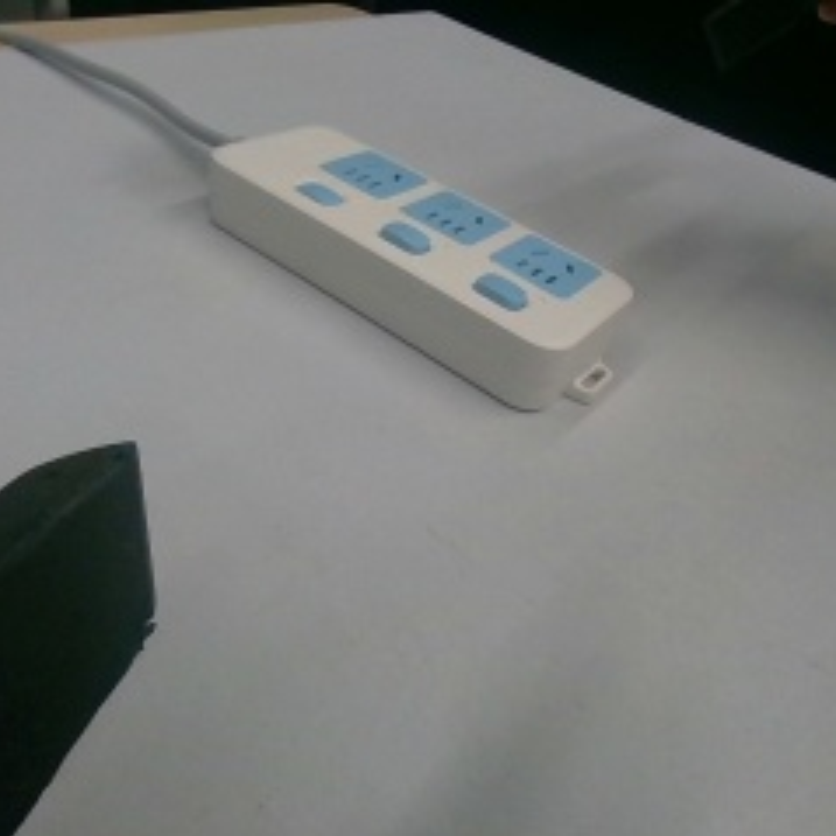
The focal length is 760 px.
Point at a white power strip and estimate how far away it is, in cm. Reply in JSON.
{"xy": [498, 302], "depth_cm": 25.7}
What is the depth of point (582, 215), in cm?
39.9
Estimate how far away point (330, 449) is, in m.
0.231
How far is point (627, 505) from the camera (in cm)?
24.1
